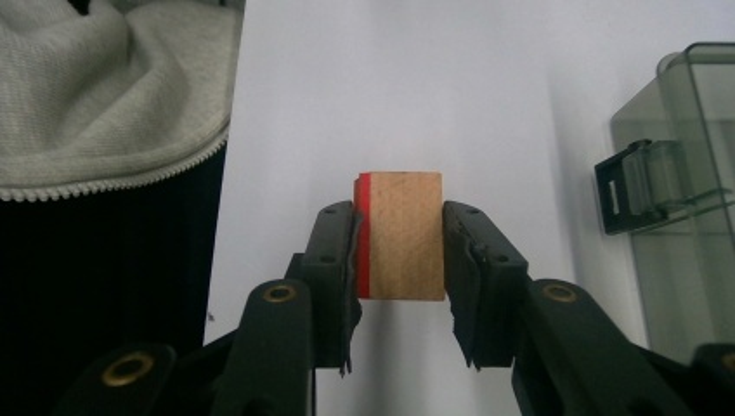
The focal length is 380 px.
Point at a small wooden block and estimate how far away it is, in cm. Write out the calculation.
Location: (399, 236)
Opposite edges: (398, 171), (400, 298)
Span in the image = √((400 − 398)² + (298 − 171)²) = 127 px
True span ≈ 2.9 cm
Distance from the camera = focal length × true span / span in the image = 380 × 2.9 / 127 = 8.7 cm
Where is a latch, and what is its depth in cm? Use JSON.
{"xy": [640, 186], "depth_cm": 11.9}
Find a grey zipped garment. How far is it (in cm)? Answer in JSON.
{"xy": [111, 96], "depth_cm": 19.1}
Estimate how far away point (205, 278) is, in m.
0.187
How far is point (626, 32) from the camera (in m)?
0.164
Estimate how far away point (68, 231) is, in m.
0.157
